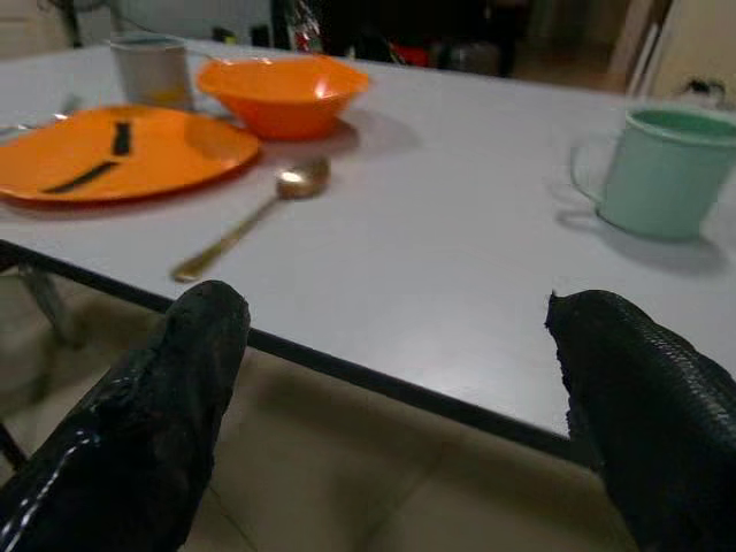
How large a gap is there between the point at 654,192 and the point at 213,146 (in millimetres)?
383

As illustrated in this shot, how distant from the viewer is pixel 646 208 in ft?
1.096

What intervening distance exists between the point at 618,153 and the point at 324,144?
0.276 metres

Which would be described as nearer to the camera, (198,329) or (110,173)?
(198,329)

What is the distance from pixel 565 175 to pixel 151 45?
46.0cm

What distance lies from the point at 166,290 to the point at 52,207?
0.163 metres

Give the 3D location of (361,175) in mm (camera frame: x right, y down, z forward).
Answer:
(-6, -89, 434)

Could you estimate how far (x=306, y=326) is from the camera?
271 mm

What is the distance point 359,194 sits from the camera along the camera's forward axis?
402 millimetres

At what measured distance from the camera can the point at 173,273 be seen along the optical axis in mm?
308

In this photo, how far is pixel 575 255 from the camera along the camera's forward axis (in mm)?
331

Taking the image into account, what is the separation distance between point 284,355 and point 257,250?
0.313 ft

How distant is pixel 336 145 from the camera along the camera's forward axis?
488mm

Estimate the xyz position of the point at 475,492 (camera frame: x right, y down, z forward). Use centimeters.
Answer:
(19.9, 41.3, 86.5)

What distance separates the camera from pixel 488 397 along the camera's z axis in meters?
0.229

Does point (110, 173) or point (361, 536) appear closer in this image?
point (110, 173)

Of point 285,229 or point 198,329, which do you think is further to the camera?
point 285,229

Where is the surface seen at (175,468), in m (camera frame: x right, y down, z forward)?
(-0.028, 0.028, 0.066)

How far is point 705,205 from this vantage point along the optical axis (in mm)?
323

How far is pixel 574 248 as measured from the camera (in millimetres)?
338

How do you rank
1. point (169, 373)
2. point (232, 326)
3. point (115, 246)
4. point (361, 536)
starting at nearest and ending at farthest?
point (169, 373) < point (232, 326) < point (115, 246) < point (361, 536)

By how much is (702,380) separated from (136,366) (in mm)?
79

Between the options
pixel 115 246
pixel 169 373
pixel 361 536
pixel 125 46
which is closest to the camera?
pixel 169 373
